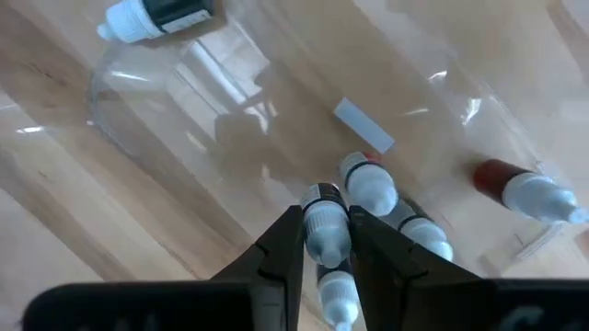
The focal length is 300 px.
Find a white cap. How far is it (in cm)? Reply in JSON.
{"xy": [535, 197], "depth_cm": 11.1}
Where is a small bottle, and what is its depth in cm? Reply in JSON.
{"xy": [369, 182], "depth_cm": 11.4}
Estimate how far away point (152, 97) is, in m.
0.146
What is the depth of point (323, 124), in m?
0.147
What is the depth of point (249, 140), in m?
0.150
